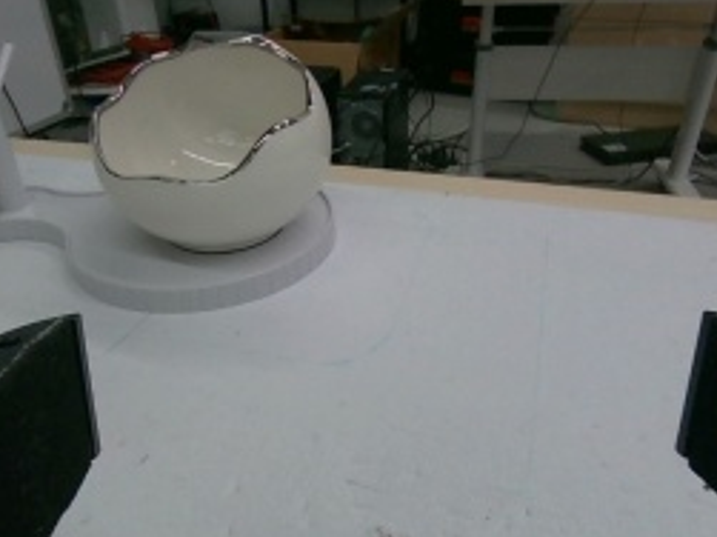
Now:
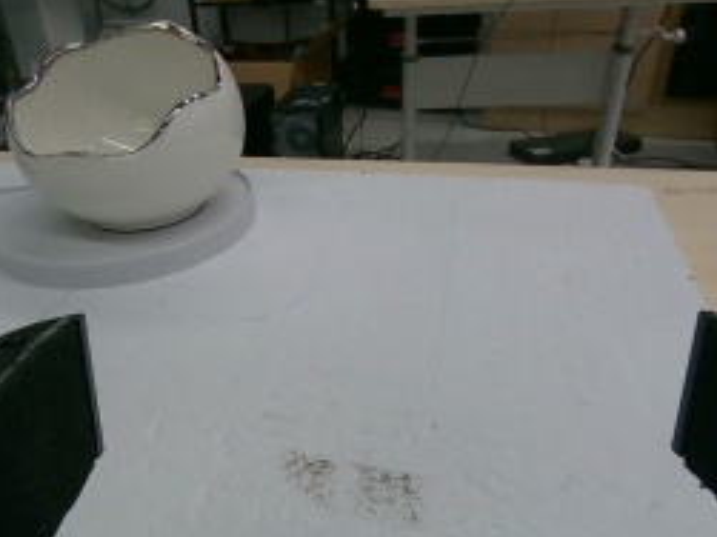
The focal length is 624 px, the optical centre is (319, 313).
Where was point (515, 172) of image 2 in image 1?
[610, 200]
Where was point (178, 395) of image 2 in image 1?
[257, 448]
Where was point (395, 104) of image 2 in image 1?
[465, 91]
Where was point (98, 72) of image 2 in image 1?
[183, 84]
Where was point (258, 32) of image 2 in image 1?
[327, 11]
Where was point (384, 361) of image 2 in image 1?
[474, 426]
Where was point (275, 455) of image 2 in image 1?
[360, 531]
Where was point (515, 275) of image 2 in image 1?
[615, 331]
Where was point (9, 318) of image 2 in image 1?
hidden
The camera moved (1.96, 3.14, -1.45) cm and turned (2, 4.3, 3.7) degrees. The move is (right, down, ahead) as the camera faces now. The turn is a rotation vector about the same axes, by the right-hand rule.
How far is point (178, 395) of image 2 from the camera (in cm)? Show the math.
In image 1: (257, 448)
Lens distortion: small
Without the rotation = (257, 448) rotated by (-2, -4.3, -3.7) degrees = (218, 478)
Disparity in y = 478 − 395 = 83 px
Pixels from centre = 478 − 313 = 165 px
Depth = (focal length × move down − pixels from centre × move ahead) / disparity = (624 × 3.14 − 165 × (-1.45)) / 83 = (1959.36 − (-239.25)) / 83 = 2198.61 / 83 = 26.5 cm
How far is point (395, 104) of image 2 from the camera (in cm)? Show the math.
In image 1: (465, 91)
Lens distortion: small
Without the rotation = (465, 91) rotated by (-2, -4.3, -3.7) degrees = (402, 111)
Disparity in x = 402 − 395 = 7 px, too small to triangulate
Depth ≈ 275.1 cm
